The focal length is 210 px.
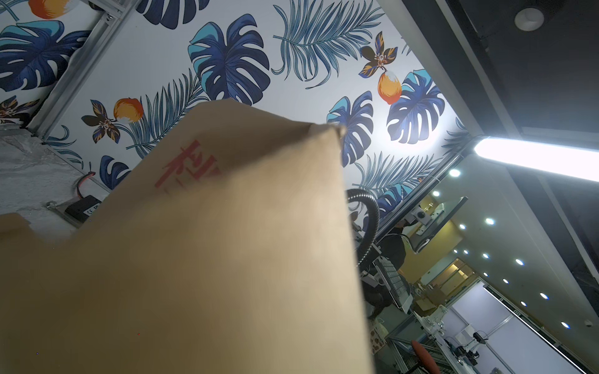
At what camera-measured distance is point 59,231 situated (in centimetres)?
45.1

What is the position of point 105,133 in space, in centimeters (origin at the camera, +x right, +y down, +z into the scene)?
(-58.9, -12.7, 65.3)

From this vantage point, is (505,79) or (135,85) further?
(505,79)

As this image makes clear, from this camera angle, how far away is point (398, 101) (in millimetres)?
695

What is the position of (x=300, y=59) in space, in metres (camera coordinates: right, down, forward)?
(0.017, -0.339, 0.644)

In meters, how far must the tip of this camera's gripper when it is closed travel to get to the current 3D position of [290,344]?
0.030

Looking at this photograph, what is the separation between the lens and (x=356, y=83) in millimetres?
672

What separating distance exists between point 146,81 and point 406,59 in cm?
80.5

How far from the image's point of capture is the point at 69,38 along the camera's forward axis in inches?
21.06

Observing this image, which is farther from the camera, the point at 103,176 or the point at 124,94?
the point at 103,176

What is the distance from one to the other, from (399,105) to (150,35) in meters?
0.783

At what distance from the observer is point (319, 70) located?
65.6 cm

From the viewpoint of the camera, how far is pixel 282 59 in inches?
25.21

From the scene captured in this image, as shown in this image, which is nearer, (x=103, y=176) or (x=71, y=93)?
(x=71, y=93)

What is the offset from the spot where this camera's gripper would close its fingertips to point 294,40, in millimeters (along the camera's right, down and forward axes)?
(-2, -435, 535)

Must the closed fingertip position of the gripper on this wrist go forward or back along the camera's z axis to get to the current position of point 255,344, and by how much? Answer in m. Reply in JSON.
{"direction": "back", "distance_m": 0.027}

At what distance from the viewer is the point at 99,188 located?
59.5cm

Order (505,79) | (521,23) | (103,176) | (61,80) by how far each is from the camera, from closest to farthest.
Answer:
1. (61,80)
2. (103,176)
3. (521,23)
4. (505,79)

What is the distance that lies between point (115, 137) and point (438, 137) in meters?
1.072

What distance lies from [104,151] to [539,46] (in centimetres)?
268.9

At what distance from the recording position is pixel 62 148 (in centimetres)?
65.2

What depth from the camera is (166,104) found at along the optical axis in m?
0.647

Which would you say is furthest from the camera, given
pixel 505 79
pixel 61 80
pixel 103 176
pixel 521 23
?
pixel 505 79

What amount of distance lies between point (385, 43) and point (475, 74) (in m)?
1.912

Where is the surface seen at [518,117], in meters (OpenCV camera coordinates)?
(2.073, -0.514, 1.939)

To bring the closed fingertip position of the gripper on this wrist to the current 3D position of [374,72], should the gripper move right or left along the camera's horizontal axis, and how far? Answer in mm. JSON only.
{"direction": "right", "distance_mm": 254}

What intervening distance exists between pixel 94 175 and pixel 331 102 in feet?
2.635
